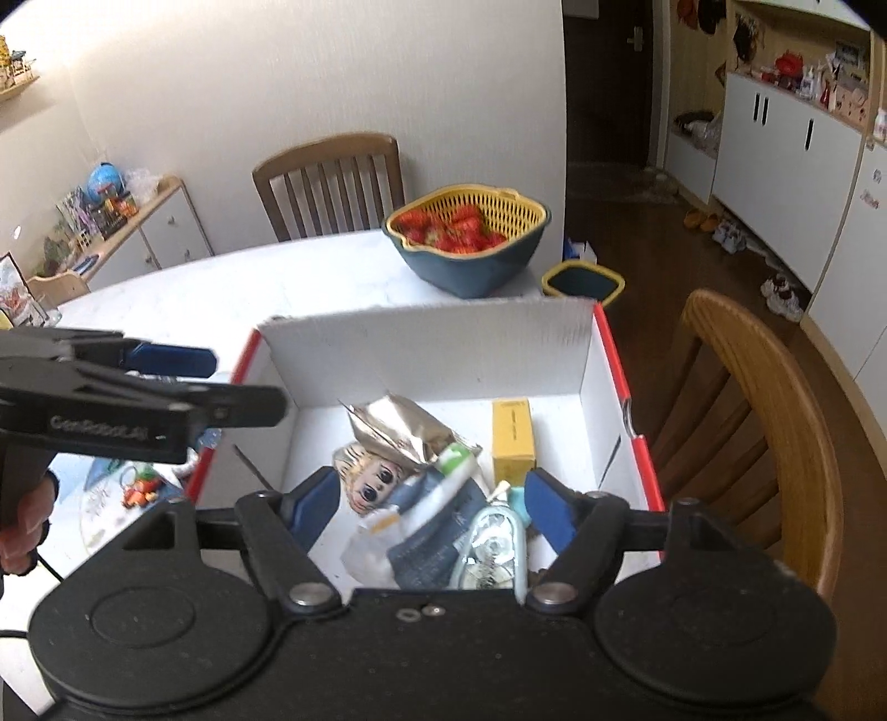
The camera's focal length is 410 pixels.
**Question:** How far off is the silver foil pouch at (x=397, y=427) from whoever took this picture?
**Answer:** Roughly 29.5 centimeters.

**Question:** For a two-finger grasp, how wide is the small yellow carton at (x=513, y=438)?
**Answer:** Close to 3.1 centimeters.

**Question:** What's the camera's distance to the blue-grey packet at (x=433, y=538)?
**Answer:** Roughly 25.4 centimeters from the viewpoint.

**Question:** please estimate depth for the wooden chair at (x=765, y=422)
**Answer:** Roughly 34.1 centimeters from the viewpoint.

